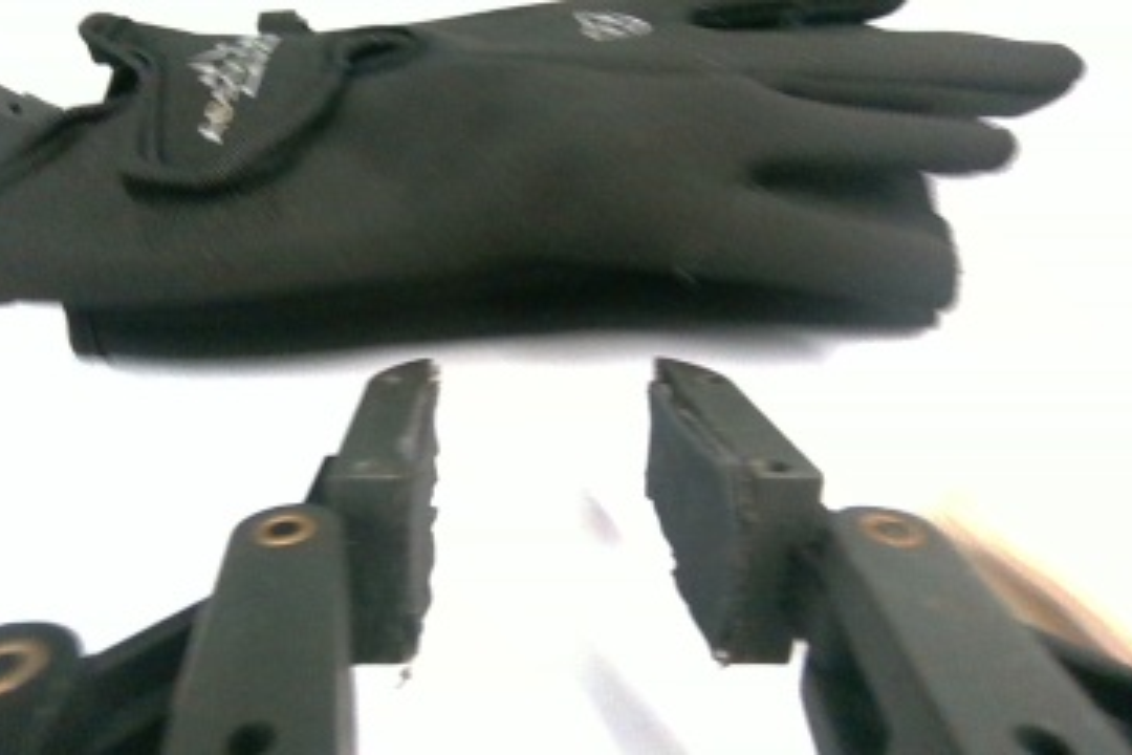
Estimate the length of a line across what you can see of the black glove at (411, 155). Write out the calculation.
Real size ≈ 23.2 cm
Edge pixels: (13, 157), (1010, 153)
Apparent size = √((1010 − 13)² + (157 − 153)²) = 997 px
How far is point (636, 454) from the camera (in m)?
0.131
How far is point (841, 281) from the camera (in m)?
0.148
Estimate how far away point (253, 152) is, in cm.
13.8
